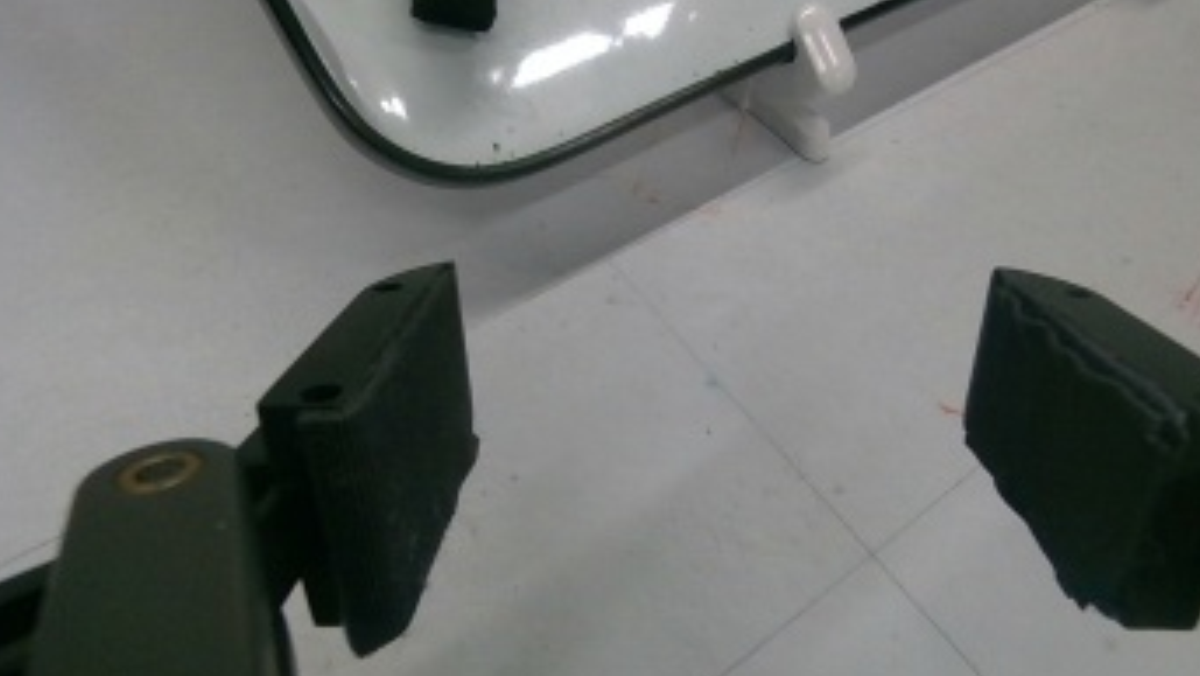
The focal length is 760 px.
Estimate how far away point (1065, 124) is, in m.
0.231
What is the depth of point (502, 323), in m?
0.176
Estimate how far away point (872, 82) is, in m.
0.234
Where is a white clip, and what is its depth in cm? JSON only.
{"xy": [781, 96], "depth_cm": 20.4}
